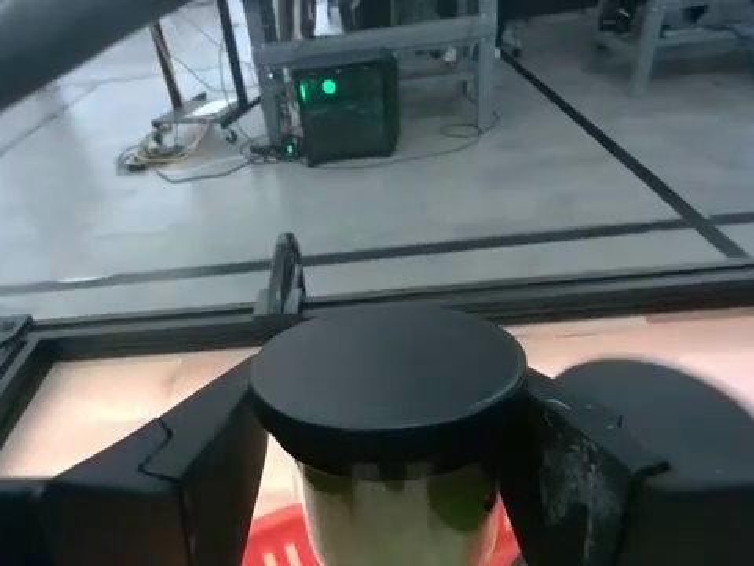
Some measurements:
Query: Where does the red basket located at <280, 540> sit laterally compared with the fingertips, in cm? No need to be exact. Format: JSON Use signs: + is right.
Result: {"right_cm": -3}
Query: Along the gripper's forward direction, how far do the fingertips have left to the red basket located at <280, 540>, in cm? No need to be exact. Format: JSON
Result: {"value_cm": 5}
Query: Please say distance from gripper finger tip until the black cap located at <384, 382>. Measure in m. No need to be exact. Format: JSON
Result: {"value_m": 0.03}
